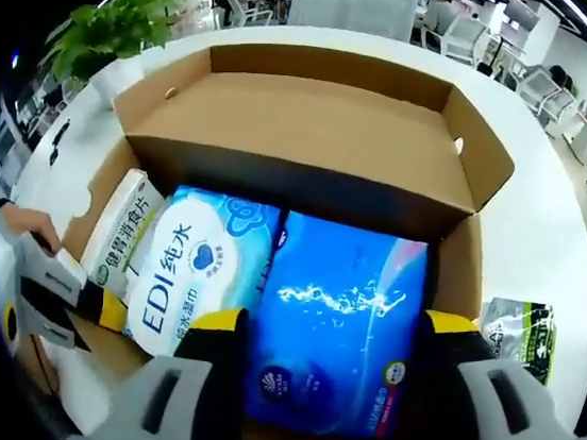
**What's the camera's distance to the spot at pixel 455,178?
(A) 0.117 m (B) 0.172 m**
A

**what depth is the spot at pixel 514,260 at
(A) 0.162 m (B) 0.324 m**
A

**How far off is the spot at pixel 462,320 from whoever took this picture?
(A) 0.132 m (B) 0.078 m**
B

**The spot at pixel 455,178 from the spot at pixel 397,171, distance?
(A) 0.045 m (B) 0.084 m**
A

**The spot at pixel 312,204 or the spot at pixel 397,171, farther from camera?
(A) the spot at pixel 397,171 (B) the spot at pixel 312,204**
B

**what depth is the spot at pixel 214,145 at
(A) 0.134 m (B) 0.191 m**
A

